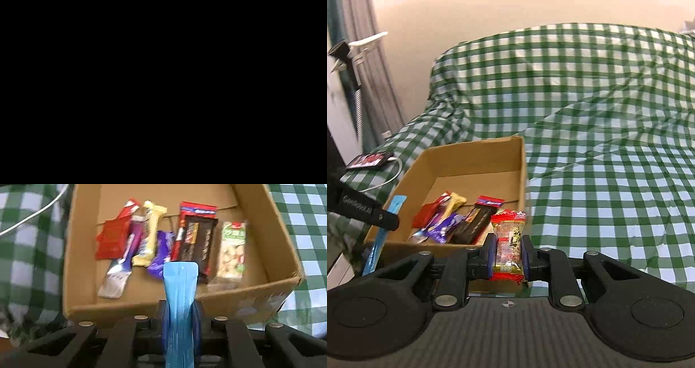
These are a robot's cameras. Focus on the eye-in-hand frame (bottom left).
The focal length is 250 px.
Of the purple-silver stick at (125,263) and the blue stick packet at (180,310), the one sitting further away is the purple-silver stick.
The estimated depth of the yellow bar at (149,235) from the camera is 39.1 centimeters.
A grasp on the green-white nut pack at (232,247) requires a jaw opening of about 3.9 centimeters.
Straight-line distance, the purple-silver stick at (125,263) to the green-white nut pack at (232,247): 16.7 centimeters.
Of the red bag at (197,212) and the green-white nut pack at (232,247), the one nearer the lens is the green-white nut pack.
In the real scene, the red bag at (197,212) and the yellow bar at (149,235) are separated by 10.4 centimeters, point to point.
